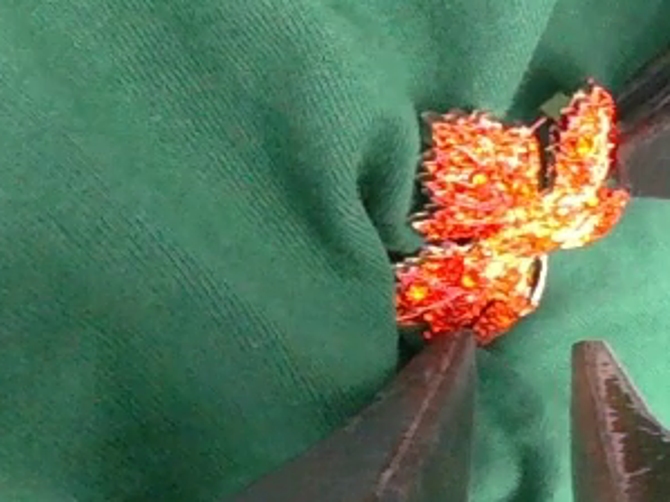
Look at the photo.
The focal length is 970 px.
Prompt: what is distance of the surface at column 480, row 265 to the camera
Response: Around 13.9 centimeters.

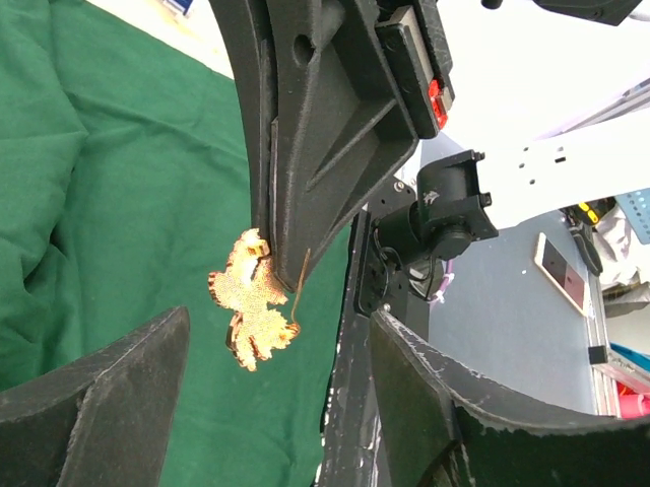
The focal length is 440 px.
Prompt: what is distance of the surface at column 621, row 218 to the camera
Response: Around 117.0 centimeters.

